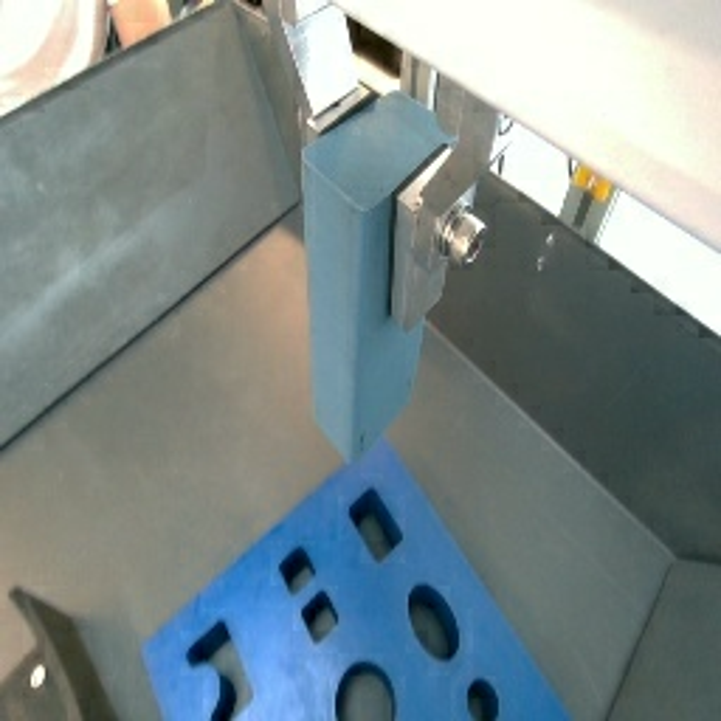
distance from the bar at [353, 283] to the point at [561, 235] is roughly 0.313 m
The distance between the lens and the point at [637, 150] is 0.063 m.
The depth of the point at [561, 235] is 0.375 m.
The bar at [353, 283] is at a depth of 0.127 m.
